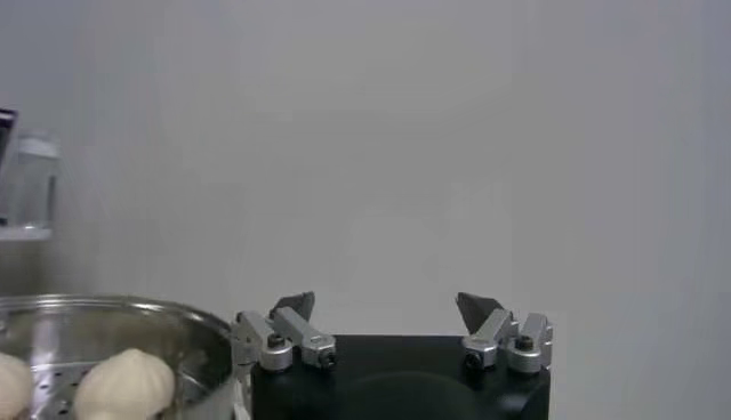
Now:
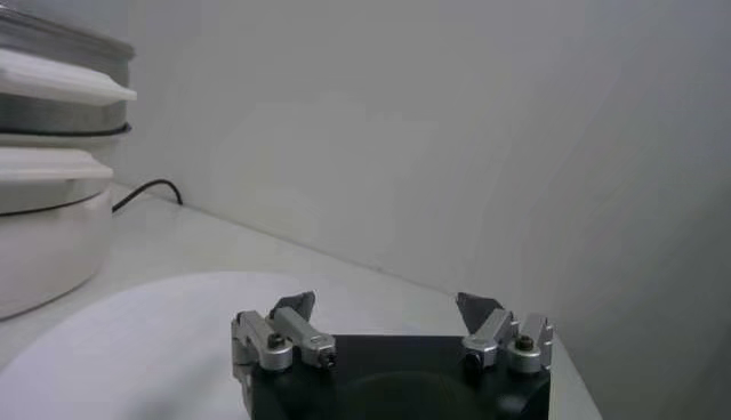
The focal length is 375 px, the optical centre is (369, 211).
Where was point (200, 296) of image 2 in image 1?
out of view
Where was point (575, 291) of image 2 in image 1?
out of view
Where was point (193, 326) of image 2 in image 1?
out of view
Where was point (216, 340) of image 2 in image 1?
out of view
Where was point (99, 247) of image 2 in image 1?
out of view
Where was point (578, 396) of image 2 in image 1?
out of view
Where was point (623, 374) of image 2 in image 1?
out of view
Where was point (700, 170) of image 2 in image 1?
out of view
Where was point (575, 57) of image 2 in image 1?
out of view
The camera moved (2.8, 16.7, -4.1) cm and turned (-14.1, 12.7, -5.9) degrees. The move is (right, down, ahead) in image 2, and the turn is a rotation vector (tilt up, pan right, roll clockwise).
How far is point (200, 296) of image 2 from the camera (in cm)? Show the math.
Same point in image 1: out of view, so can't triangulate
Estimated depth ~ 32.4 cm
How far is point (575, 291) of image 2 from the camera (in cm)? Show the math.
Same point in image 1: out of view, so can't triangulate
Estimated depth ~ 48.1 cm
